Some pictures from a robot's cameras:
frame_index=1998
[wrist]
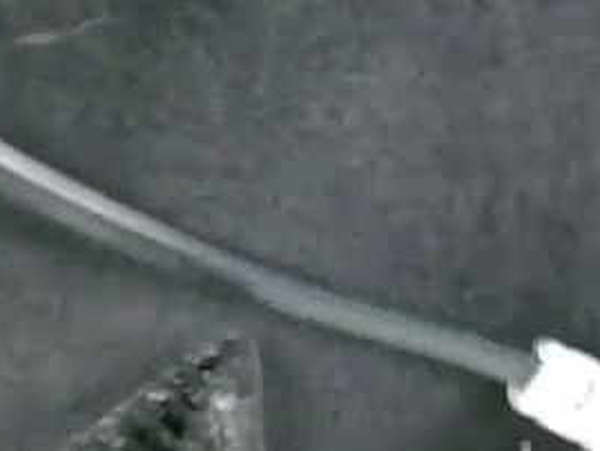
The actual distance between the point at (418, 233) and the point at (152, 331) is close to 1.4 in.
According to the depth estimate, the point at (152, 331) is 5.1 in from the camera.
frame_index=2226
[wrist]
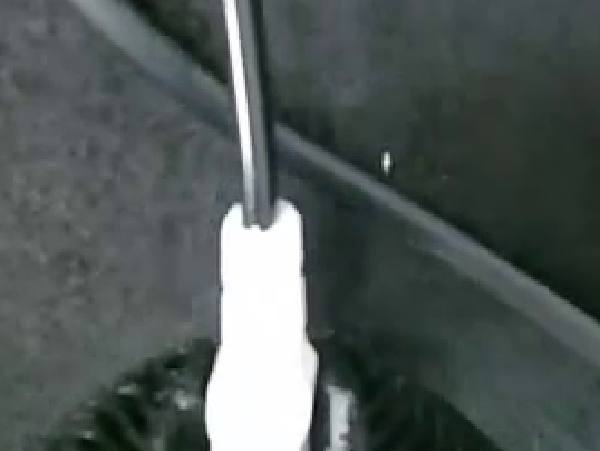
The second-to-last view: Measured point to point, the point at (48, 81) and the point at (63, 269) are 0.9 in apart.
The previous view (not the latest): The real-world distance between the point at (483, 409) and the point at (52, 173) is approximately 2.6 in.
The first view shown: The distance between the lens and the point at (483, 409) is 5.6 in.
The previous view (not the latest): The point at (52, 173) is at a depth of 4.8 in.
